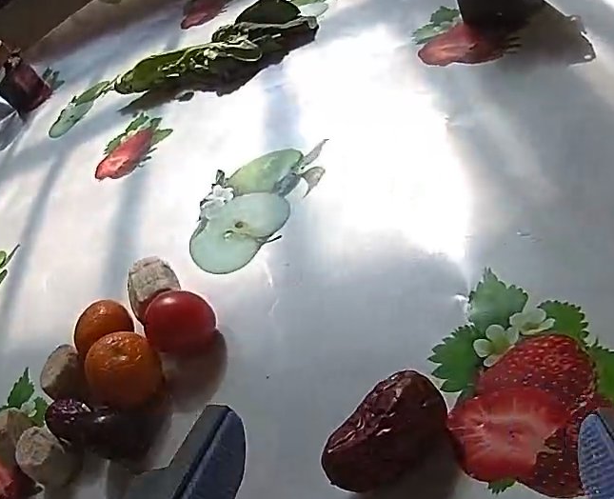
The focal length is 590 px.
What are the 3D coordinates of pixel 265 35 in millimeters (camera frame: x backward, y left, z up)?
(-438, 37, 167)

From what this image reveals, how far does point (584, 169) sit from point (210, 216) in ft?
0.656

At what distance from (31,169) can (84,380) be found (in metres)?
0.341

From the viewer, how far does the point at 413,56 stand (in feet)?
1.170

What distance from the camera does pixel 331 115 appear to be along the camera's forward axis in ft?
1.143

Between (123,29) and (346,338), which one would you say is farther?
(123,29)

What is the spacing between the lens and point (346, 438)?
177 mm

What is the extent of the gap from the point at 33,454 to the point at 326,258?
0.546 feet

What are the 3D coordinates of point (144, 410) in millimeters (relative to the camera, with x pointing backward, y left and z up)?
(-254, 76, -72)

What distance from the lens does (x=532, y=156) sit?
0.253 meters

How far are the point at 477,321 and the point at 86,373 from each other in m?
0.173

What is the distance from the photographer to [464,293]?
22.0 centimetres

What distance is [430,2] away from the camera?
0.404 m

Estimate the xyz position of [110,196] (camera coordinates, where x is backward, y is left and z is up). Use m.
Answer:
(-0.404, 0.142, 0.038)

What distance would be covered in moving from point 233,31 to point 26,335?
280mm

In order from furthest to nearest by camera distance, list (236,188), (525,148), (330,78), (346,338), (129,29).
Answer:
(129,29), (330,78), (236,188), (525,148), (346,338)

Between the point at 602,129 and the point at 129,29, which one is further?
the point at 129,29

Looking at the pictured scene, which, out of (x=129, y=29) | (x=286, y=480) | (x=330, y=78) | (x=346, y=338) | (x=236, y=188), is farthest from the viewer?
(x=129, y=29)

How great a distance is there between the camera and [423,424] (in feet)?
0.558

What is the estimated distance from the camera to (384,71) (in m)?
0.360

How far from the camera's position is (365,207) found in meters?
0.280

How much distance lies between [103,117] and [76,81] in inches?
7.49

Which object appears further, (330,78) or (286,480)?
(330,78)
